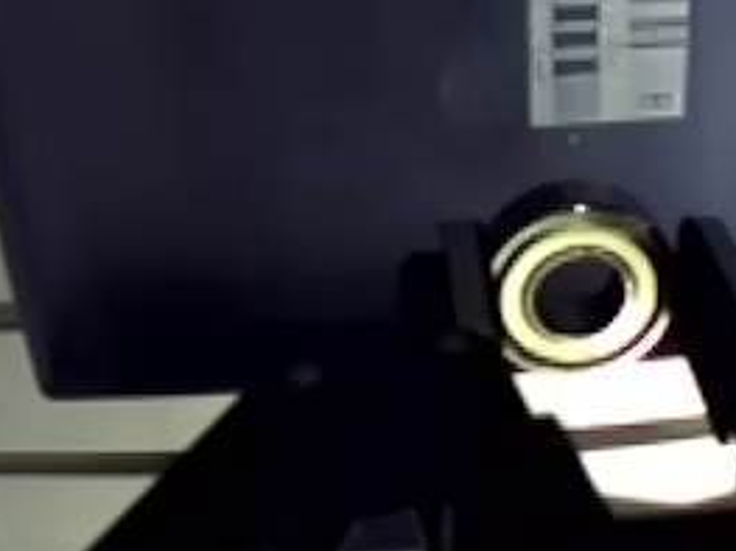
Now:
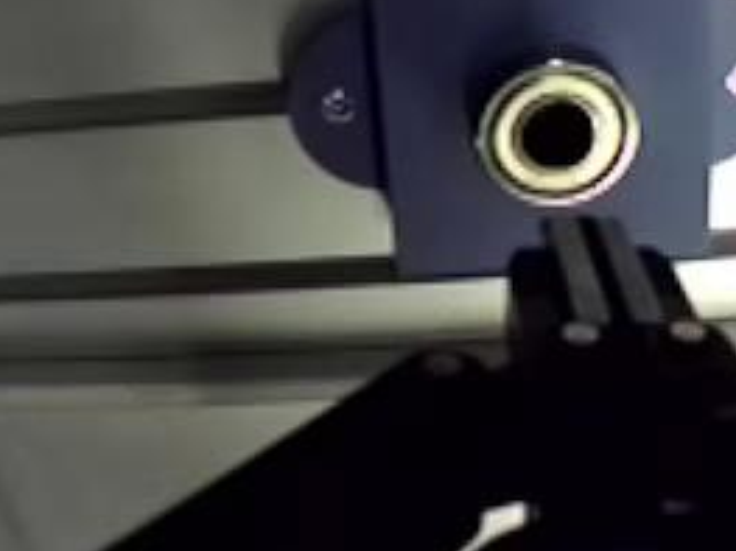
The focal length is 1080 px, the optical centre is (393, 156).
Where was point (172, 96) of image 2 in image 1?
out of view
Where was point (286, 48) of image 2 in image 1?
out of view
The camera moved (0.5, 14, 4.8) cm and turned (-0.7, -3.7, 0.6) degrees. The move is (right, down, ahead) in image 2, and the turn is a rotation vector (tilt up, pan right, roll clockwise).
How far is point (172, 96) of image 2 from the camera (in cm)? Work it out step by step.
In image 1: out of view, so can't triangulate
Depth by eye ≈ 26.4 cm
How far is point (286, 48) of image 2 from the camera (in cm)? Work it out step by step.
In image 1: out of view, so can't triangulate
Depth by eye ≈ 25.4 cm
